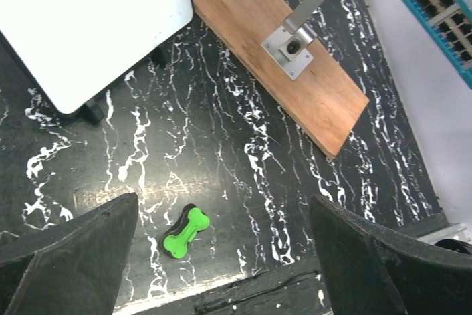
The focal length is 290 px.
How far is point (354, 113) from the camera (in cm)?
65.7
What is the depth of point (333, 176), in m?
0.589
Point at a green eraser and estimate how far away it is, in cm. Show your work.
Location: (192, 223)
Endpoints: (167, 252), (201, 210)
Size in the image = sqrt((201 - 167)**2 + (252 - 210)**2) = 54 px
Physical size ~ 7.5 cm
Distance from the camera = focal length * physical size / size in the image = 290 * 7.5 / 54 = 40.3 cm
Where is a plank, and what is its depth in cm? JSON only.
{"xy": [322, 99], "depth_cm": 61.9}
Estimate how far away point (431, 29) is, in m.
0.328
